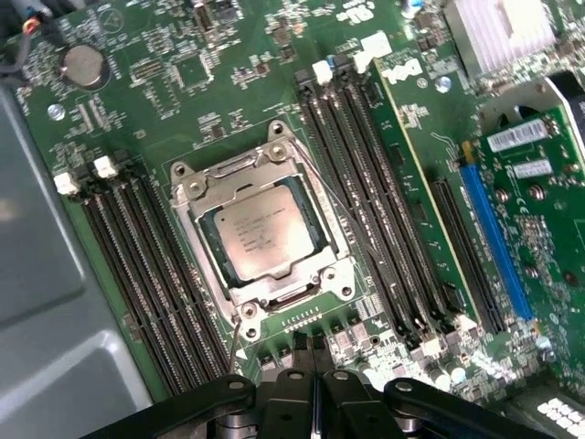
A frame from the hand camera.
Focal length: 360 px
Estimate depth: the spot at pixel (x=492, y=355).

around 20.6cm

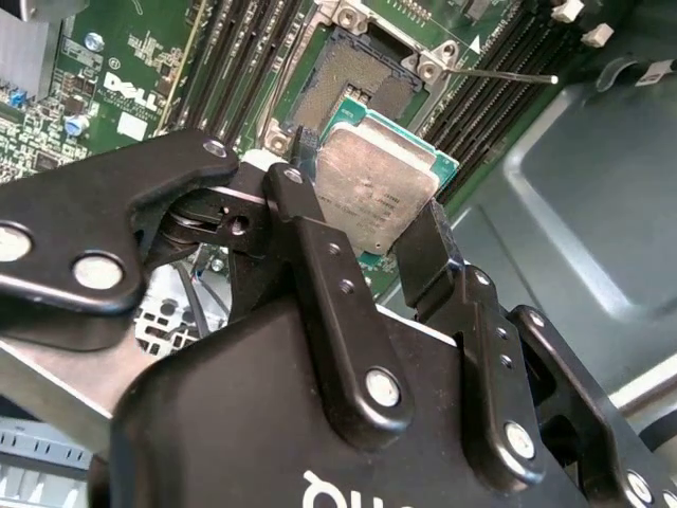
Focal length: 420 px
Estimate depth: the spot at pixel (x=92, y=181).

around 7.5cm

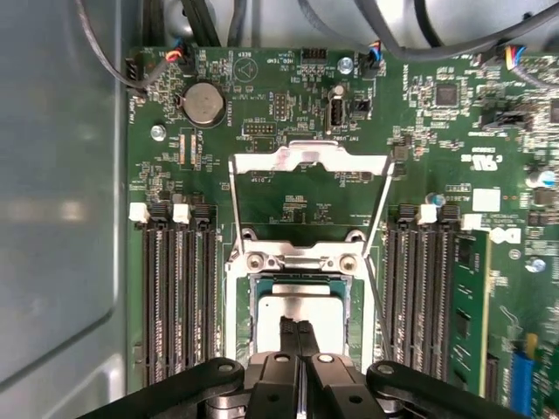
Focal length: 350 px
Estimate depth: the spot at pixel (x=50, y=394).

around 12.6cm

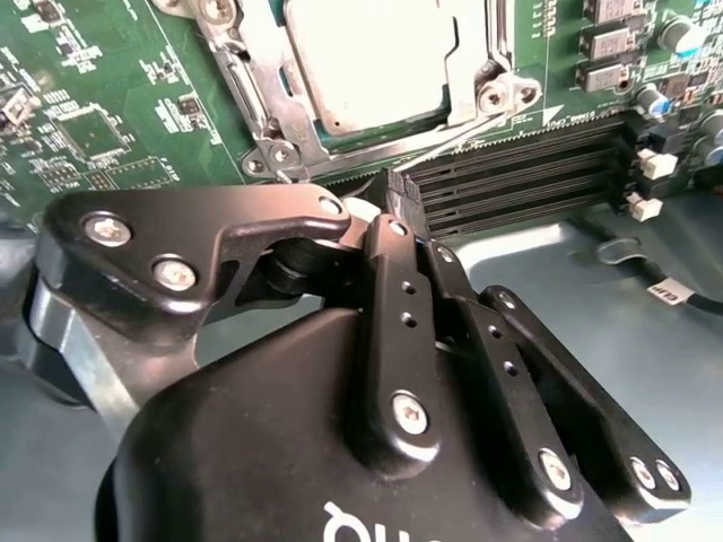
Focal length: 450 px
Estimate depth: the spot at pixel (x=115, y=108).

around 14.0cm

